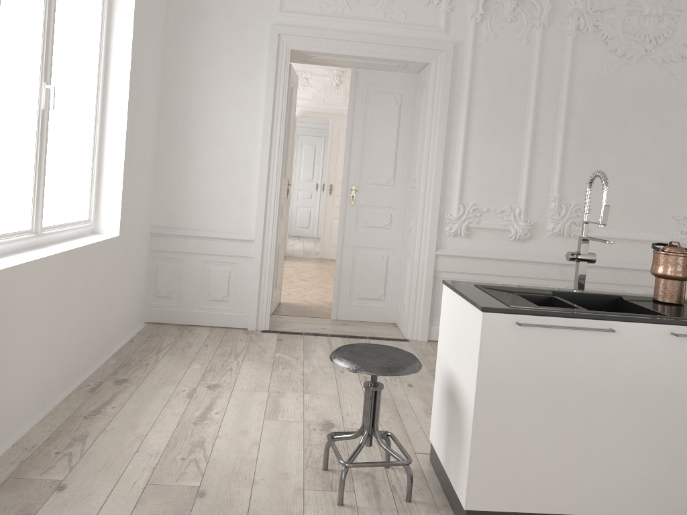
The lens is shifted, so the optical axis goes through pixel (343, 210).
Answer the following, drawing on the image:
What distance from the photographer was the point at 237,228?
5069 mm

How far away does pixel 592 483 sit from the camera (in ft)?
7.52

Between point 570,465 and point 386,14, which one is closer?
point 570,465

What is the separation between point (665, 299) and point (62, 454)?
9.21 feet

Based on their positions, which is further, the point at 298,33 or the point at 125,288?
the point at 298,33

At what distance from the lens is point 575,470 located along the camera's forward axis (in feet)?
7.50

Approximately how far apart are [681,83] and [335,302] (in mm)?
3711

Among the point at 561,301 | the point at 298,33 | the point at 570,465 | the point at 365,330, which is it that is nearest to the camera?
the point at 570,465

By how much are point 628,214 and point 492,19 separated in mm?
2117

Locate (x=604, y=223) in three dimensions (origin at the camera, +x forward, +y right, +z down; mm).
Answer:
(2653, 1169, 61)

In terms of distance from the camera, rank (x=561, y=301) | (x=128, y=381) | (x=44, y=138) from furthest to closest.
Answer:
1. (x=128, y=381)
2. (x=44, y=138)
3. (x=561, y=301)

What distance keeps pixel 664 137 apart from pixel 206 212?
4084 mm

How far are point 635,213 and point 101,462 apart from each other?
15.3ft

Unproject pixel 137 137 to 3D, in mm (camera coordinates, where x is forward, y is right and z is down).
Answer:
(4376, -1522, -534)

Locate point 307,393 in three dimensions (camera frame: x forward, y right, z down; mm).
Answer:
(3658, -221, 1135)

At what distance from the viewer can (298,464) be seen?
2.73m

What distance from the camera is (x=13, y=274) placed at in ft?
8.64

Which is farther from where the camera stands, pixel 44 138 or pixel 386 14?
pixel 386 14

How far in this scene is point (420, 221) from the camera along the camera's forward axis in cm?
517

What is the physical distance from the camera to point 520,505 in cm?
228

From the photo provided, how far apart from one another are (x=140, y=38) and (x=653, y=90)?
4.33 m

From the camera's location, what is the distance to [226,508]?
2321 mm

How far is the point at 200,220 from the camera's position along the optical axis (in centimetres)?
505
